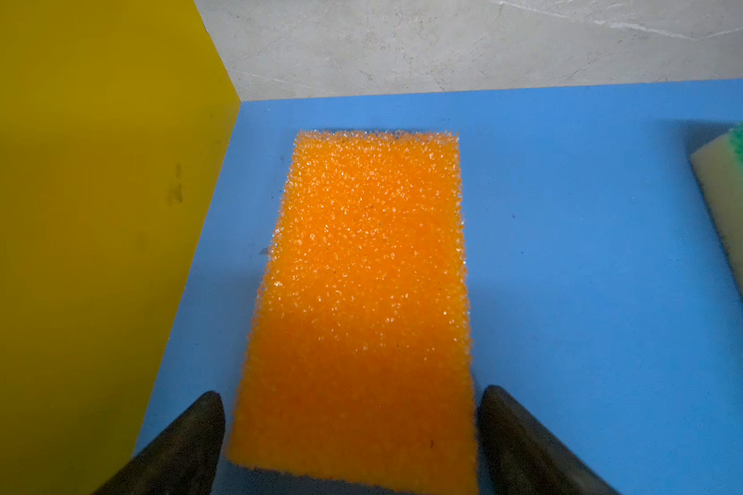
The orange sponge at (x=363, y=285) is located 37 mm from the end effector's fingertips.
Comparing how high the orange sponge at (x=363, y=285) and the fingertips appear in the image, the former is higher.
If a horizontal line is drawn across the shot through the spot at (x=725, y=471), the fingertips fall above it.
